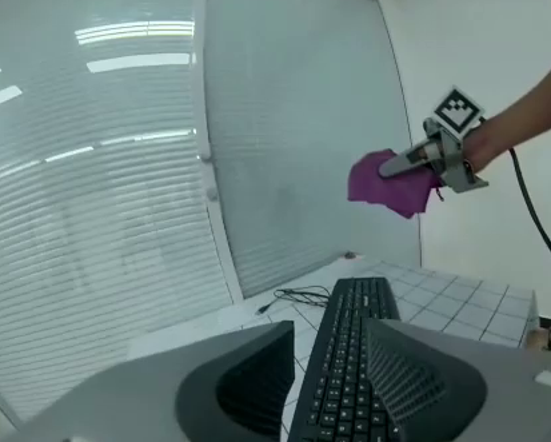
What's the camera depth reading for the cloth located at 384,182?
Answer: 31.7 cm.
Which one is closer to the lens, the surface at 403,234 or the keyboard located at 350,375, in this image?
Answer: The keyboard located at 350,375.
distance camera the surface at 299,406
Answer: 20.3 cm.
